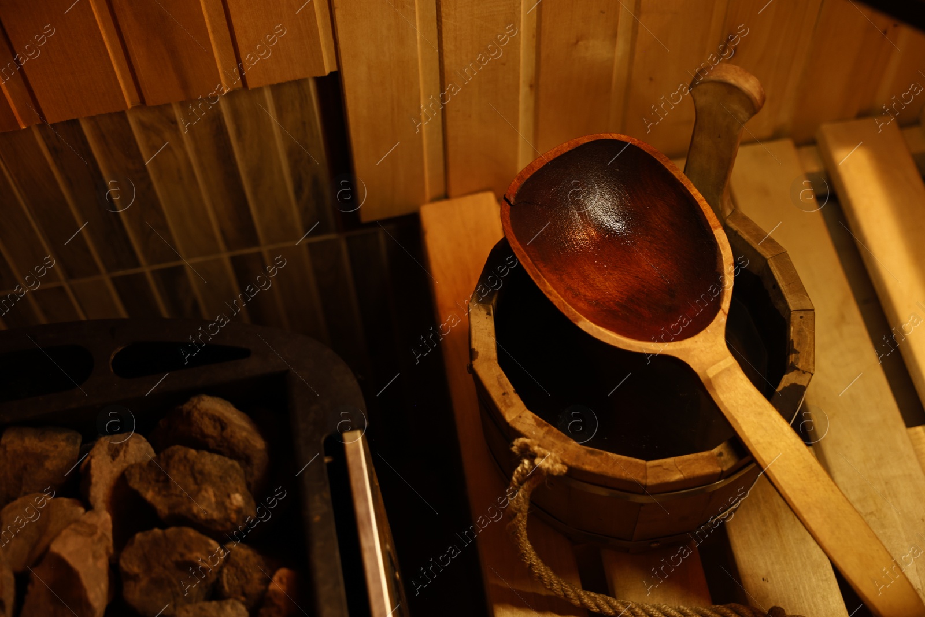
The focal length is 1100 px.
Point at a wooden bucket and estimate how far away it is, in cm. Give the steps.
Pixel: (633, 399)
Opposite edges: (483, 425), (810, 372)
Size in the image = √((810 - 483)² + (425 - 372)²) = 331 px
Real size ≈ 25.5 cm
Distance from the camera = focal length · real size / size in the image = 1100 · 25.5 / 331 = 84.7 cm
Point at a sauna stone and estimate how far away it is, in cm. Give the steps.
Pixel: (194, 490)
Opposite edges: (126, 469), (254, 510)
Size in the image = √((254 - 126)² + (510 - 469)²) = 134 px
Real size ≈ 8.9 cm
Distance from the camera = focal length · real size / size in the image = 1100 · 8.9 / 134 = 73.1 cm
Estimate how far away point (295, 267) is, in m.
1.091
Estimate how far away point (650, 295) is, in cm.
85.6
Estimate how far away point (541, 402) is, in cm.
87.7
